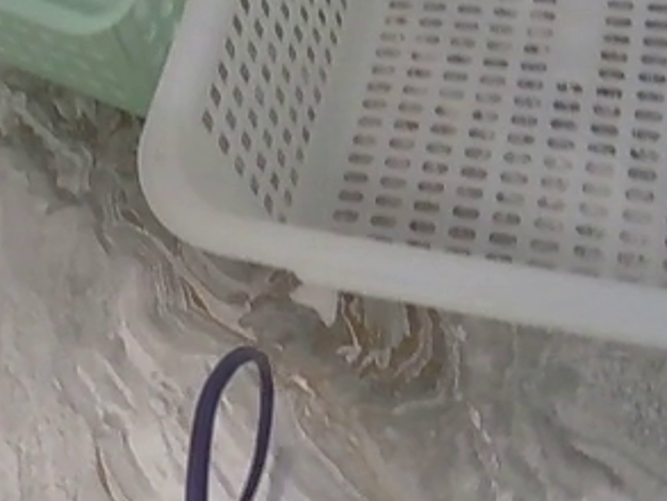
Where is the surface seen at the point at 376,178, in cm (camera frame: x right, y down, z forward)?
(1.7, -3.0, 38.4)

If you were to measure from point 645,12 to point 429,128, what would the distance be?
108 millimetres

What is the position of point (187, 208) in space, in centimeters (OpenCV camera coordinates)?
(-4.5, -1.3, 27.2)

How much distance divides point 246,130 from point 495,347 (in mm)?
126

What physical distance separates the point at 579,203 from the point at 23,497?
0.820 ft

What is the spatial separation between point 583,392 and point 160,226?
185 millimetres

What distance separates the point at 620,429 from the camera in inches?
13.28

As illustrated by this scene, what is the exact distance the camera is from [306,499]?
1.095 ft

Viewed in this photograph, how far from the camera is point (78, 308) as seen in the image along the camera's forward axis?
1.236ft

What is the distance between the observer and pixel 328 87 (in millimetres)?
391

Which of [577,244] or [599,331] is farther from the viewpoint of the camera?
[577,244]

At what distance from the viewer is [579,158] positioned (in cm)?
38.0

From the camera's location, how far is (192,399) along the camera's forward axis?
1.163ft

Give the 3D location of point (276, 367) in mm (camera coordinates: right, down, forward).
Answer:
(-23, 47, 358)

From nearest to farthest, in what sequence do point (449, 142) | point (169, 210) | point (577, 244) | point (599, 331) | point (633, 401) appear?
1. point (599, 331)
2. point (169, 210)
3. point (633, 401)
4. point (577, 244)
5. point (449, 142)

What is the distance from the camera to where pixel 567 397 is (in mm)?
344

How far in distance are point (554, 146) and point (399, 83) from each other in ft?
0.233

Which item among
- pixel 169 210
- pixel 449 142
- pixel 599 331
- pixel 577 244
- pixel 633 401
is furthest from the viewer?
pixel 449 142

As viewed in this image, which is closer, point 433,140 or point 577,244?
point 577,244

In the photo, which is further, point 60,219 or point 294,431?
point 60,219

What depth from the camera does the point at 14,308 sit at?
1.244ft

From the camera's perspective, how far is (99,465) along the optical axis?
34.5 cm

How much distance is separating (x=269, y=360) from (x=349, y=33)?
6.08 inches
